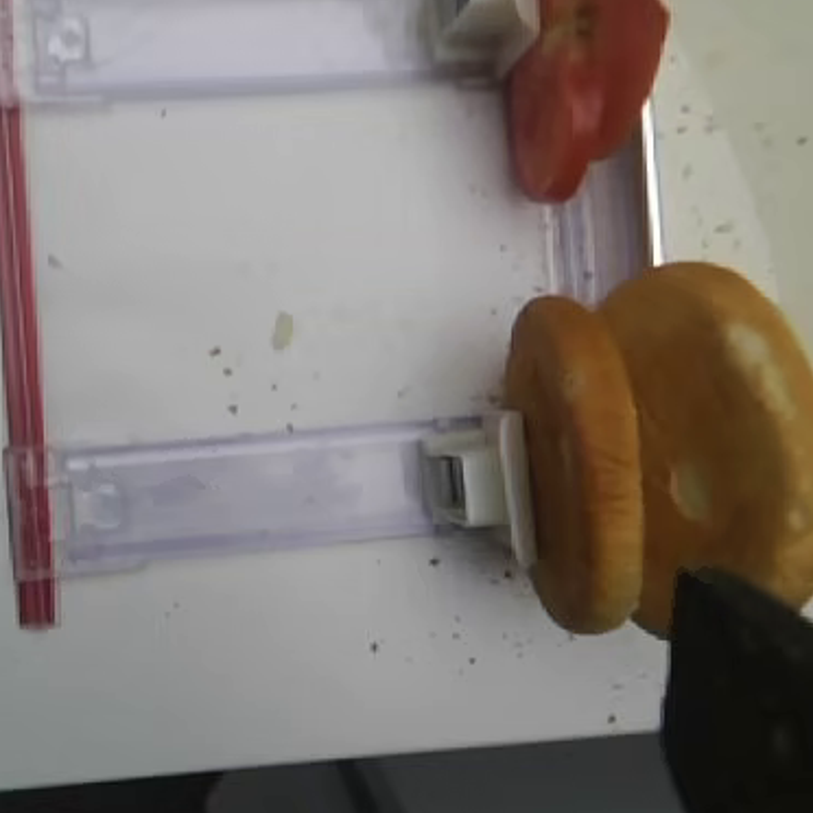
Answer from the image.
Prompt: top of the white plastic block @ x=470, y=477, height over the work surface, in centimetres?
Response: Its top is 5.9 centimetres up.

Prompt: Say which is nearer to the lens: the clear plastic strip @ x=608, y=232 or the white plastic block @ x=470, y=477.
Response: Going with the white plastic block.

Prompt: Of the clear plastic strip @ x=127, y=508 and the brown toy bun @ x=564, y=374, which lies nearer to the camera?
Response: Pretty sure it's the brown toy bun.

